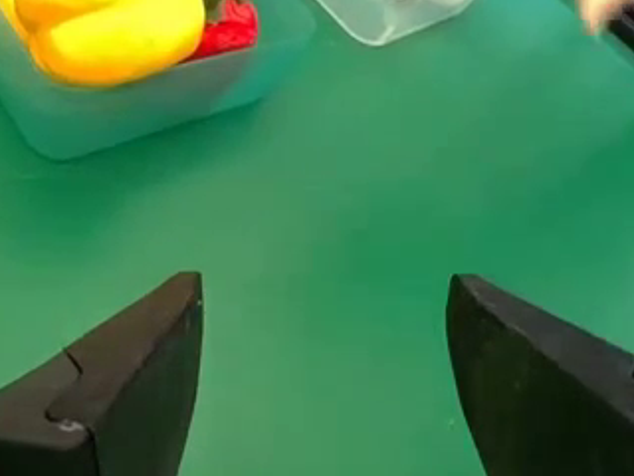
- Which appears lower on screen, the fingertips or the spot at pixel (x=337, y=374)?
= the spot at pixel (x=337, y=374)
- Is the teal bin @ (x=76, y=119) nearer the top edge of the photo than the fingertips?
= yes
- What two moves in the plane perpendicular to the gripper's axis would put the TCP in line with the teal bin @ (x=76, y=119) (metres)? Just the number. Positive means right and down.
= -0.098, 0.021
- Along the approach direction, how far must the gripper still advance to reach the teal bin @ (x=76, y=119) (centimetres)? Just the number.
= 22.1
